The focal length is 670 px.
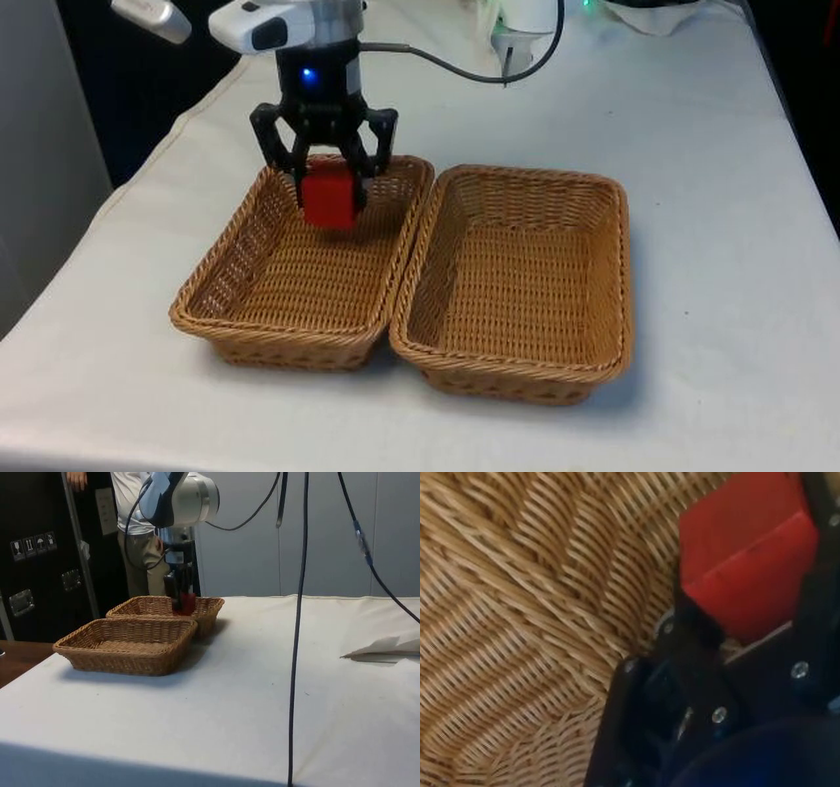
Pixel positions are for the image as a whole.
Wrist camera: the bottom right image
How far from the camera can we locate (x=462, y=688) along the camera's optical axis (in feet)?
1.32

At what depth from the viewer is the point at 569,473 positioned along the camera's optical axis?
12.00 inches

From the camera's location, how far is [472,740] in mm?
427

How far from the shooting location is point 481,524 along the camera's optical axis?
0.27m

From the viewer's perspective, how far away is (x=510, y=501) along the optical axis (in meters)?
0.28

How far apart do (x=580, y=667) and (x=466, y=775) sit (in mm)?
167

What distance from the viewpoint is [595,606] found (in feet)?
0.98

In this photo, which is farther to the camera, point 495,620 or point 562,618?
point 495,620

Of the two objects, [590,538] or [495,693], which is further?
[495,693]

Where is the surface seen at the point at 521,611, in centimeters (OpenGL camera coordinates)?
(-4.7, 0.8, -29.9)

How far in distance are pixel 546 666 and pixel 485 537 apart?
12.7cm

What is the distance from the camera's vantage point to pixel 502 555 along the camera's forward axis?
0.28 metres

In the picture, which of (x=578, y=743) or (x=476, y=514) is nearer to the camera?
(x=476, y=514)

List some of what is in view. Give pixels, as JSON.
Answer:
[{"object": "cube", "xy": [751, 557]}]

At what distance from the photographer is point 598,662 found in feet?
1.01

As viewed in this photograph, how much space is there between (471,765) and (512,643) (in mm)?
106

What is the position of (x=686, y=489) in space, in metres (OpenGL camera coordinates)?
(0.026, 0.064, -0.307)

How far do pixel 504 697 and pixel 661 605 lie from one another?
128 mm
